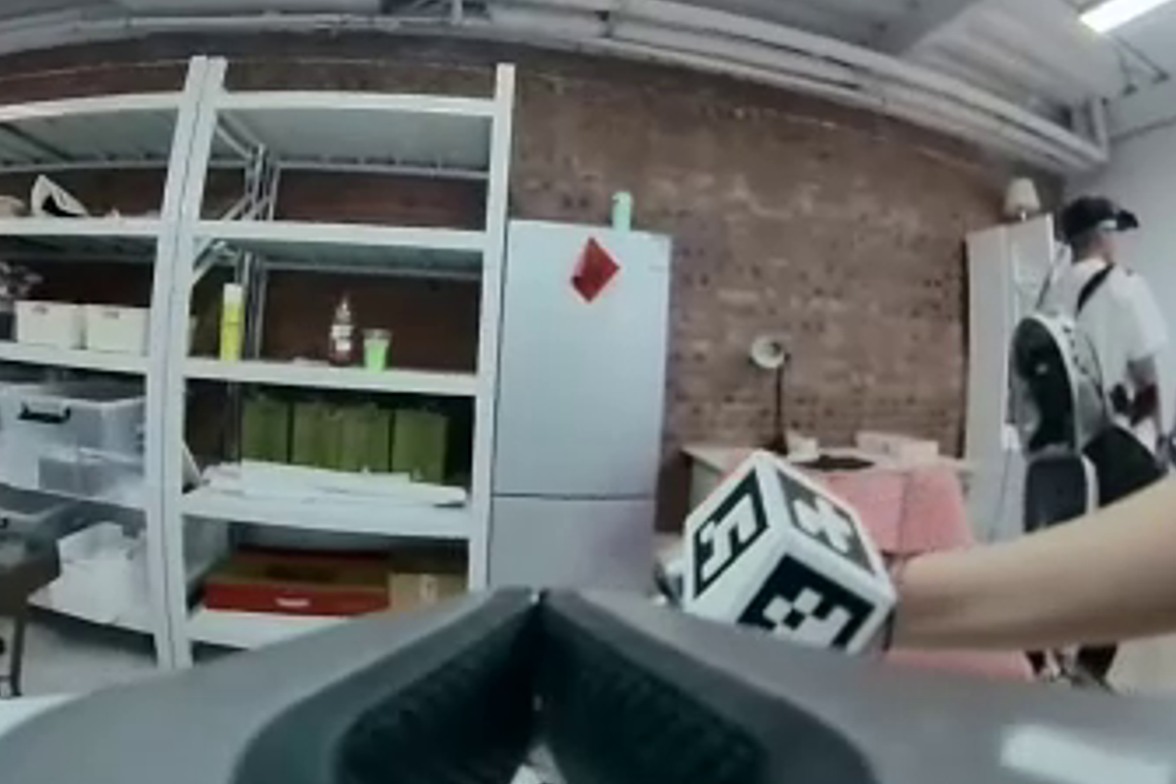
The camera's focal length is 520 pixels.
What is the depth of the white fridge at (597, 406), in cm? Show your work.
Actual size ≈ 52.8 cm
Edge pixels: (499, 401), (663, 411)
Apparent size = √((663 − 499)² + (411 − 401)²) = 164 px
Distance = focal length × actual size ÷ apparent size = 520 × 52.8 ÷ 164 = 167.4 cm
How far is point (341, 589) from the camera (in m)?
1.678
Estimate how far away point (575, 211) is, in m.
2.309
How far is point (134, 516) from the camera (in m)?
1.677
